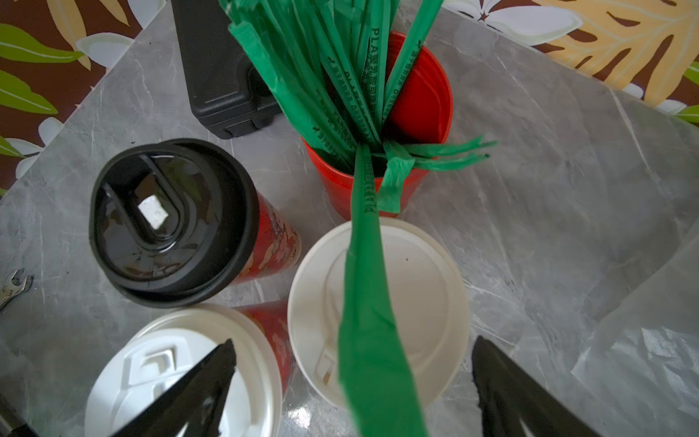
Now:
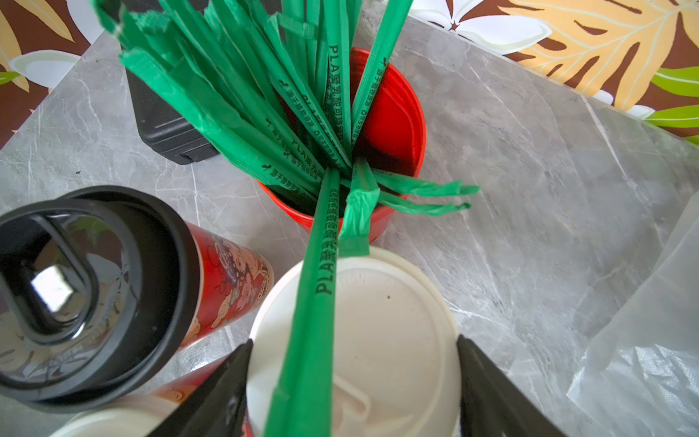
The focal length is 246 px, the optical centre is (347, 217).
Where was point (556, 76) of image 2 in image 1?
[585, 68]
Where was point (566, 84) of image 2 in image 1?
[594, 77]
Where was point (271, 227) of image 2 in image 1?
[300, 200]
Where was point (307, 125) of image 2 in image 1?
[346, 100]
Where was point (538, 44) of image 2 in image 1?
[568, 35]
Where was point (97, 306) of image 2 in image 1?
[188, 226]
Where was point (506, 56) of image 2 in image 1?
[534, 47]
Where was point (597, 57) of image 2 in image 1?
[629, 49]
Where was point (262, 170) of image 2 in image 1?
[312, 132]
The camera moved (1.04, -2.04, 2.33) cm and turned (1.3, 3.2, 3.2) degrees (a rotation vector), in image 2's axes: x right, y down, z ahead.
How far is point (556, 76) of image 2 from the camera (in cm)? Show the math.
Match in image 1: (585, 68)
Lens distortion: small, but non-square pixels can throw off triangulation
Depth by eye ≈ 33.9 cm
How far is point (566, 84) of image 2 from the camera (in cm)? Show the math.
Match in image 1: (594, 77)
Lens distortion: small, but non-square pixels can throw off triangulation
Depth by eye ≈ 34.2 cm
